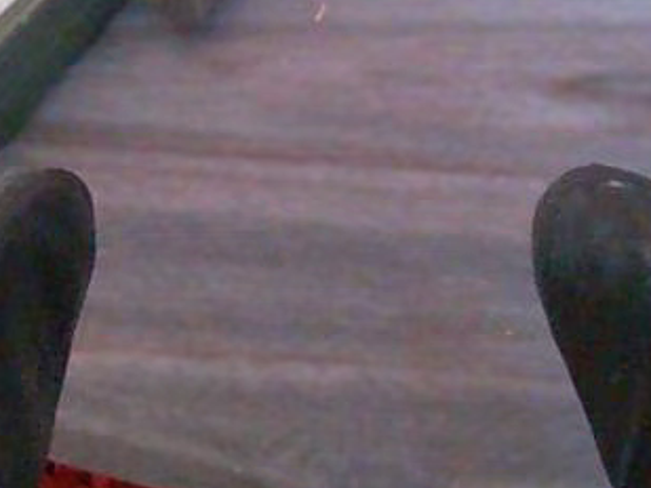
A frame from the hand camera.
depth to pixel column 9, row 280 (cm) = 7.3
point-to-point distance pixel column 224, row 459–pixel column 472, row 62 (cm) = 12.6
range to pixel column 340, row 28 (cm) = 23.6
pixel column 628, row 350 distance from viewpoint (cm) = 8.2
depth at pixel column 637, row 352 (cm) = 8.0
camera range to pixel column 580, row 293 (cm) = 9.2
which farther pixel column 224, row 459 vs pixel column 472, row 62 = pixel column 472, row 62
distance pixel column 580, row 293 to pixel column 9, row 280 (cm) = 5.7
